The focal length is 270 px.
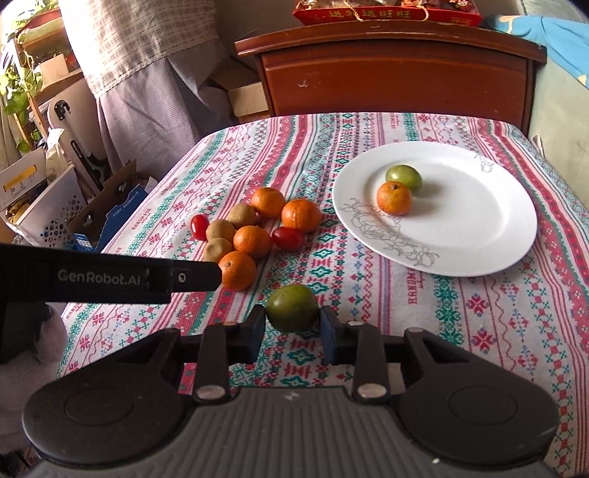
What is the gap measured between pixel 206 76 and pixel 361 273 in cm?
57.7

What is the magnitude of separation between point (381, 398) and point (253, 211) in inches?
8.60

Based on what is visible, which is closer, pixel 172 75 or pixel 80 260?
pixel 80 260

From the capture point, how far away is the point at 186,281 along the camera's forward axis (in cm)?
13.3

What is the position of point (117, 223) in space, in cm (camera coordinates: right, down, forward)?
(-36.7, -5.0, 49.5)

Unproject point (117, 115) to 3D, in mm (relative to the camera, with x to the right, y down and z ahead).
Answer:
(-420, -320, 510)

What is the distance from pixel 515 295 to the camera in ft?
0.49

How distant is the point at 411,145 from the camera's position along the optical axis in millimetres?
292

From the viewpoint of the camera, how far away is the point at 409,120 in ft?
1.15

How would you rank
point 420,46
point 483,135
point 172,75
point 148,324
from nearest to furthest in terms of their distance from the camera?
point 148,324, point 420,46, point 483,135, point 172,75

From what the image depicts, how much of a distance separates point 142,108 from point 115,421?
2.190 ft

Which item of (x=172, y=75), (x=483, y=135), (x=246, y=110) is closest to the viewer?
(x=483, y=135)

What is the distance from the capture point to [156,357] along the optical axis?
0.07 meters

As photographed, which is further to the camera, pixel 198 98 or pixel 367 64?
pixel 198 98

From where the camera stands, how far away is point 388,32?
0.889 feet

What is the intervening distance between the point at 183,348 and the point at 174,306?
0.14 meters

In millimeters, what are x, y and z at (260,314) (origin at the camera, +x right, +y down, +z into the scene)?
(-14, 31, 125)

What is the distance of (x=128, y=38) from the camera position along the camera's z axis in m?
0.38

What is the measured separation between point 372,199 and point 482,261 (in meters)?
0.12

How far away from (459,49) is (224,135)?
412 mm

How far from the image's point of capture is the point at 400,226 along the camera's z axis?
218mm

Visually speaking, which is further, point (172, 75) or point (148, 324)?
point (172, 75)

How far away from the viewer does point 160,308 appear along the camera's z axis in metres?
0.21
